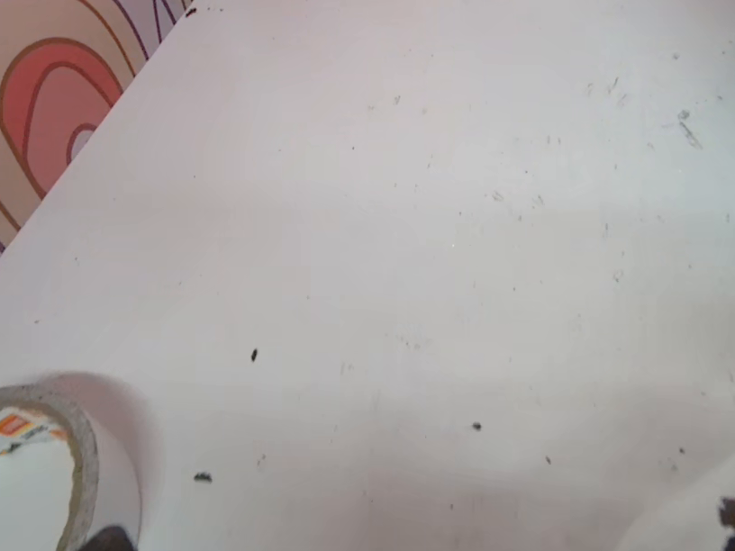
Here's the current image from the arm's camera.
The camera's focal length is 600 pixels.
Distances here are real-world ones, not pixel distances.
Can you measure the point at (84, 325) to the point at (174, 313)? Tell me briefly. -> approx 3.9 cm
How far do you reckon the point at (576, 128) is from the point at (367, 386)? Tell me briefly. -> Looks like 14.4 cm.
Estimate, in the real 3D scene, the distance from the point at (576, 499) to the point at (545, 180). Answer in a sentence. -> They're about 12.3 cm apart.
Estimate the distance between the camera and the point at (367, 386). Answer in a sentence. -> That's 21.3 cm.
Compute the depth of the point at (174, 313) in camera coordinates. Answer in a sentence. -> I'd estimate 25.5 cm.
Is the point at (535, 447) less than 9.2 cm from the camera? -> no
